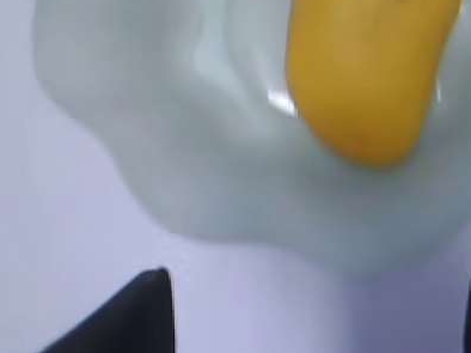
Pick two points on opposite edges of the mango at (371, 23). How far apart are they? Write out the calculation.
True size ≈ 6.0 cm
Edge pixels: (292, 9), (448, 38)
Size in the image = √((448 - 292)² + (38 - 9)²) = 159 px
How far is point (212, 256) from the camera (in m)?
0.257
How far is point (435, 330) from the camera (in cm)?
25.1
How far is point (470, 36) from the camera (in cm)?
24.6
